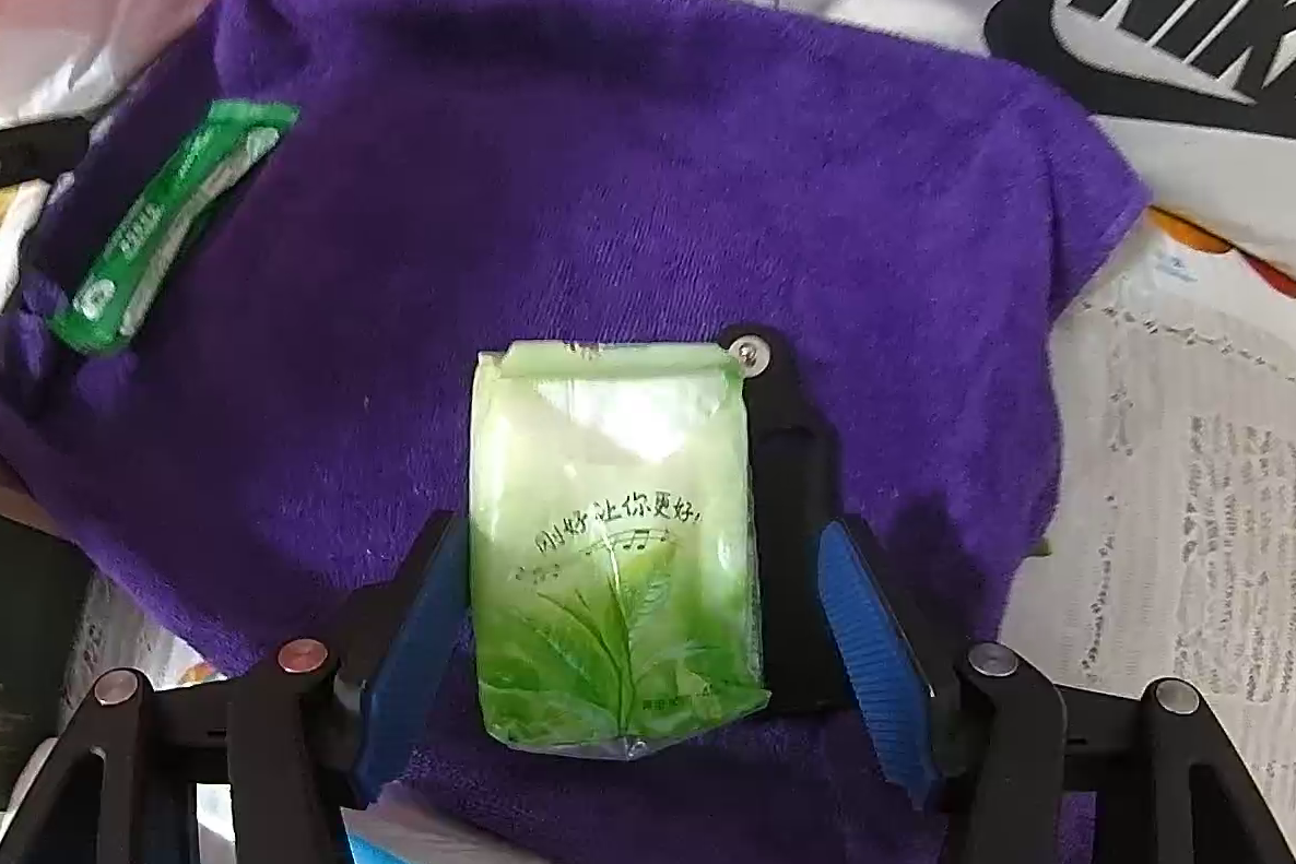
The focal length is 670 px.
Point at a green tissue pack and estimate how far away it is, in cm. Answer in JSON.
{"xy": [612, 533], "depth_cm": 11.2}
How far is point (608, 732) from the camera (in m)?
0.101
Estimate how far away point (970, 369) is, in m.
0.135
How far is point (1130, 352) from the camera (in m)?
0.154
